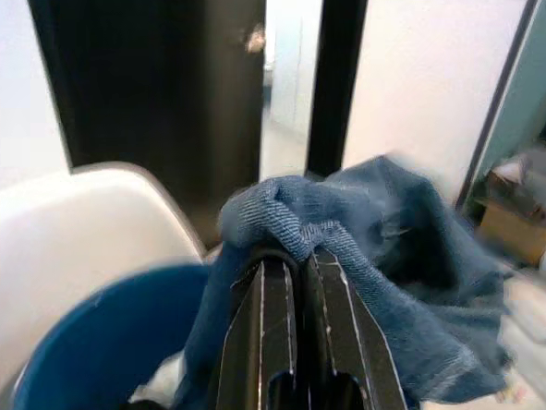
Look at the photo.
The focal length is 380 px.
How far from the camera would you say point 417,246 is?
Maybe 15.4cm.

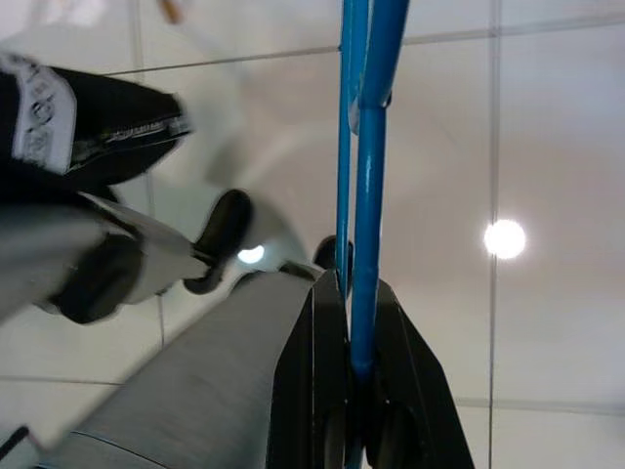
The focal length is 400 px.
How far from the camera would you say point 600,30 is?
Maybe 56.1cm.

